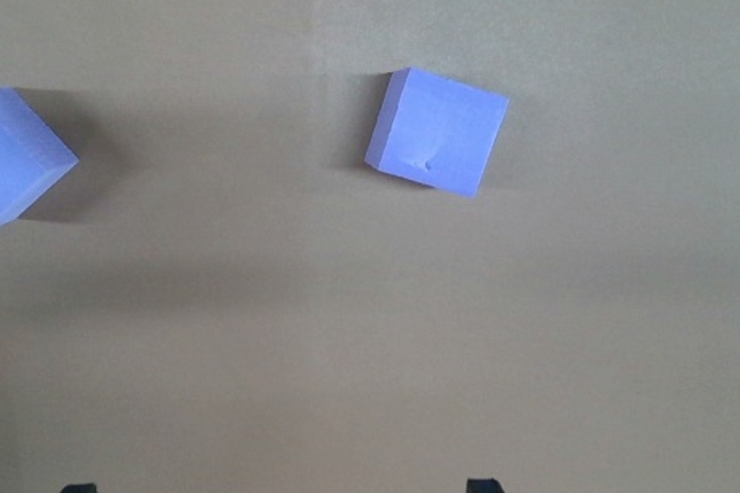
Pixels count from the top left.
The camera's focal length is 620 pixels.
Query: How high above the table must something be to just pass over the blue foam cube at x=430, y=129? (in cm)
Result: about 5.8 centimeters
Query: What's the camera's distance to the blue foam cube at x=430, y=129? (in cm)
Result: about 34.9 centimeters
